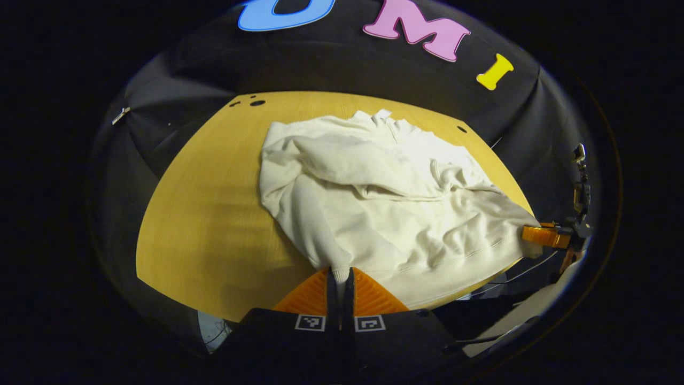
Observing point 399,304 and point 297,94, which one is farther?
point 297,94

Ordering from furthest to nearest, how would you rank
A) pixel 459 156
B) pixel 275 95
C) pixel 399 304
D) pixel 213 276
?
pixel 275 95
pixel 459 156
pixel 213 276
pixel 399 304

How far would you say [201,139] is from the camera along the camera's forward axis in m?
0.326

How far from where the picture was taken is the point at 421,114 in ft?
1.831

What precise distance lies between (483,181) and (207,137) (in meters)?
0.717

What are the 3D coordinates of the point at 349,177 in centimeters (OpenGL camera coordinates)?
(1.2, 3.1, -24.8)

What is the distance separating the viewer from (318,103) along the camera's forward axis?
479 millimetres

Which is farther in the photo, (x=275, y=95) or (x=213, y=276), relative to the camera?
(x=275, y=95)

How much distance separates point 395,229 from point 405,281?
0.086 metres

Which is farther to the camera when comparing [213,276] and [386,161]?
[386,161]

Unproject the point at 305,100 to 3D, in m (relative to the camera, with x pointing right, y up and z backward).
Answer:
(-0.121, 0.369, -0.487)

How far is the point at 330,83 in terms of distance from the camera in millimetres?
483

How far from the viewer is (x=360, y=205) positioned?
0.825 ft

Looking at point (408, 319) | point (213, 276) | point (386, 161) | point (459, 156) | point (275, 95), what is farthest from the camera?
point (275, 95)

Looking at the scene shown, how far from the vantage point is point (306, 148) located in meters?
0.251

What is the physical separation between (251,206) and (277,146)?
0.400ft

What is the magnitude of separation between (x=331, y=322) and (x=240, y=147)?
389mm

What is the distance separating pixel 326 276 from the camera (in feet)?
0.399

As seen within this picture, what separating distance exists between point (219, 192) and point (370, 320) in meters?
0.309

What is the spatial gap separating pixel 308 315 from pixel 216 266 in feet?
0.672

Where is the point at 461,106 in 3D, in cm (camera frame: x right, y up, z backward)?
(53.3, 45.1, -51.7)

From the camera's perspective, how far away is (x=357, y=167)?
25.0 centimetres

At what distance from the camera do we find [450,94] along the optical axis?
0.452 meters
